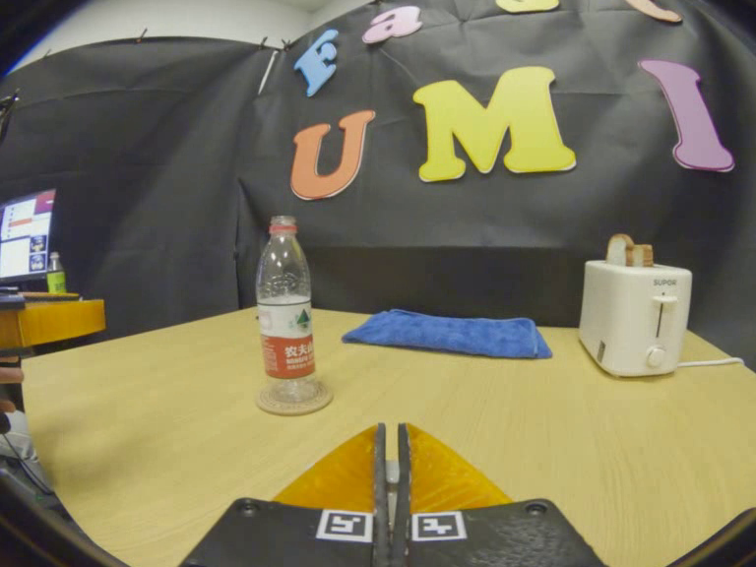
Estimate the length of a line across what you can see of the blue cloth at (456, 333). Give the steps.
True size ≈ 34.3 cm
Opposite edges: (356, 327), (544, 339)
Size in the image = √((544 − 356)² + (339 − 327)²) = 188 px
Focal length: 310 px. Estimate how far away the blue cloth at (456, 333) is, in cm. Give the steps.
Depth = focal length × true size / size in the image = 310 × 34.3 / 188 = 56.6 cm
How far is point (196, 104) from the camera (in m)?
0.875
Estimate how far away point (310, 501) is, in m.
0.074
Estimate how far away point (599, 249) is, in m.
0.506
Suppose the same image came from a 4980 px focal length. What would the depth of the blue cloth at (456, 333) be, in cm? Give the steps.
Depth = focal length × true size / size in the image = 4980 × 34.3 / 188 = 908.6 cm
